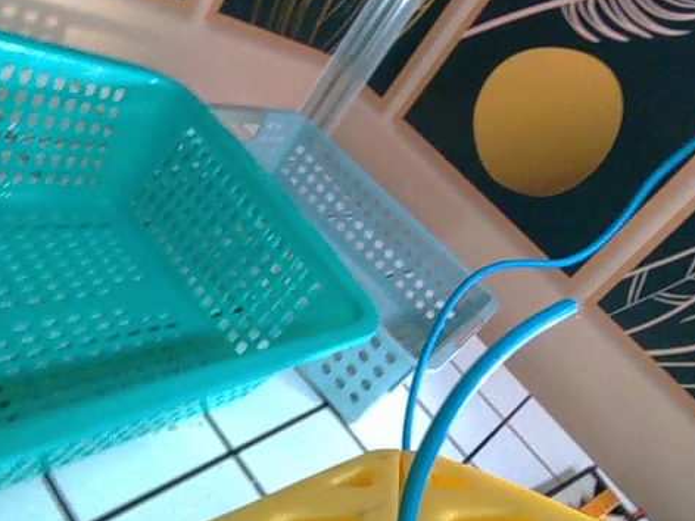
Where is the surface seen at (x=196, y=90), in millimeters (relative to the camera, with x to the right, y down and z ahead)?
(-173, -196, 686)

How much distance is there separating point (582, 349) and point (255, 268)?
454 mm

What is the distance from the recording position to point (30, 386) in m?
0.313

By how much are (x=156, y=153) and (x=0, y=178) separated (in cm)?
10.3

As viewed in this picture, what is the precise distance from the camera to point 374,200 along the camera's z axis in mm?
605

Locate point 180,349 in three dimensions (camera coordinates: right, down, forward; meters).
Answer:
(-0.110, 0.059, 0.393)

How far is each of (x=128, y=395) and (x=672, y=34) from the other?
2.128 ft

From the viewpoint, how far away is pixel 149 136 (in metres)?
0.445

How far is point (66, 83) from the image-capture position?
0.385 meters

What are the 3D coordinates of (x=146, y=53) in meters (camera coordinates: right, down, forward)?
(-0.203, -0.210, 0.605)

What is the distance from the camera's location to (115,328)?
0.374m

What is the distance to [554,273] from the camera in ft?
2.280

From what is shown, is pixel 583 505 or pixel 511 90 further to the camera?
pixel 511 90

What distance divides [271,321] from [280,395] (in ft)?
0.201

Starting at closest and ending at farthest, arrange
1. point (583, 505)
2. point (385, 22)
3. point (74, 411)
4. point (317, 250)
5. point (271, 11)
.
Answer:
1. point (74, 411)
2. point (317, 250)
3. point (583, 505)
4. point (271, 11)
5. point (385, 22)

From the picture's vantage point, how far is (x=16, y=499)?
0.270 metres

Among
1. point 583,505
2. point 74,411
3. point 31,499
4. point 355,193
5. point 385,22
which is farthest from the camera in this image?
point 385,22

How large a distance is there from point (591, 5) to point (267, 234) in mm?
495

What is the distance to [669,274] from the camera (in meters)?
0.625

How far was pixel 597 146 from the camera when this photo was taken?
657 millimetres

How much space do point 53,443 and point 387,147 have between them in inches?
26.48

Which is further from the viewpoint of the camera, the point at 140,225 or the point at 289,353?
the point at 140,225

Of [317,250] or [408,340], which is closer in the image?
[317,250]
